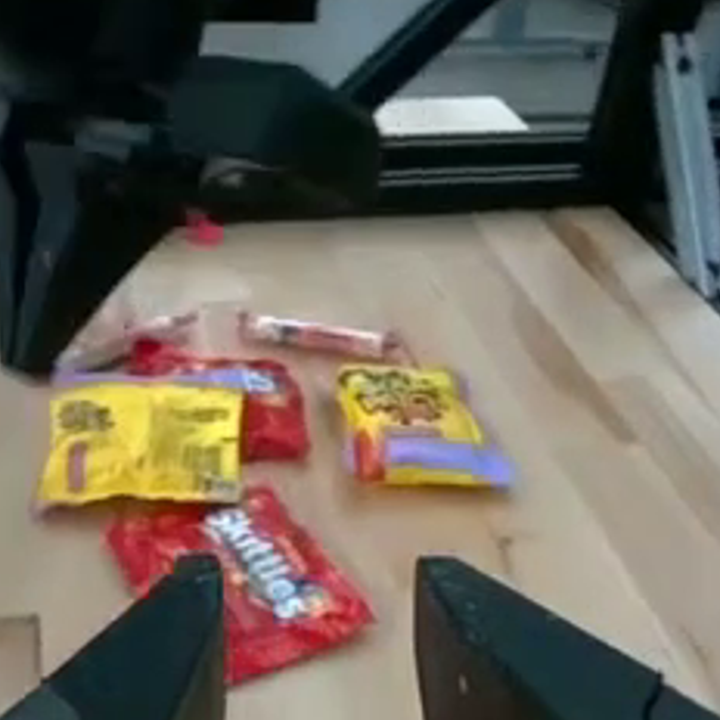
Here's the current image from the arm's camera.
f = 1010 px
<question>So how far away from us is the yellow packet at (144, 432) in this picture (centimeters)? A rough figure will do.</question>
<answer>42 cm</answer>
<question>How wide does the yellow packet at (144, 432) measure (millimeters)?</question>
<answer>77 mm</answer>
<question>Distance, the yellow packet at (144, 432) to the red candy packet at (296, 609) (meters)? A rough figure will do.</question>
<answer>0.11 m</answer>
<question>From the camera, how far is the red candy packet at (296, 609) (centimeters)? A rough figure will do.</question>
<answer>36 cm</answer>
